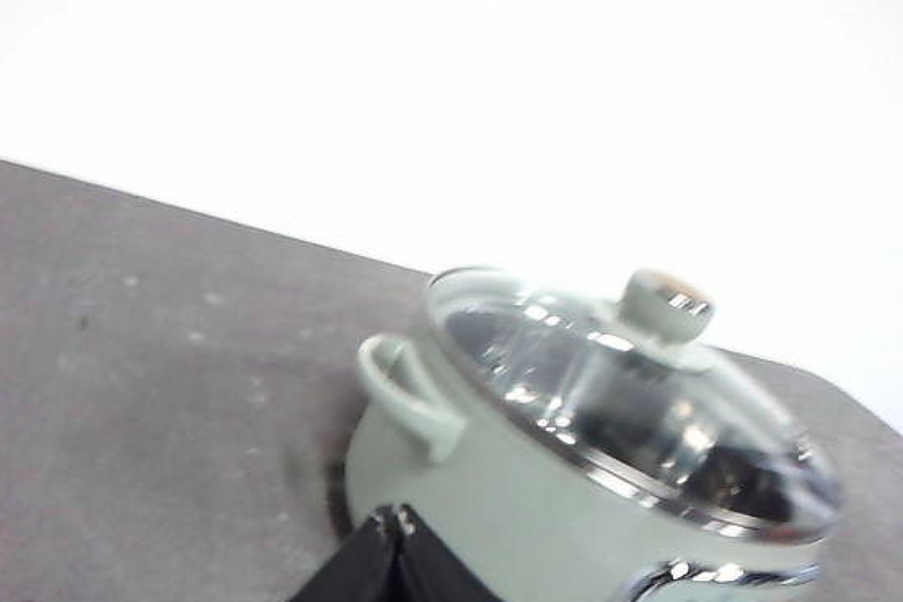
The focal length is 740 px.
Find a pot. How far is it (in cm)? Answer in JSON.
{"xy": [626, 488], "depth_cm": 29.9}
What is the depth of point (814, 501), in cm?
36.8
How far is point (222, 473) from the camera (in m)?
0.43
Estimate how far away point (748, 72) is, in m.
0.84
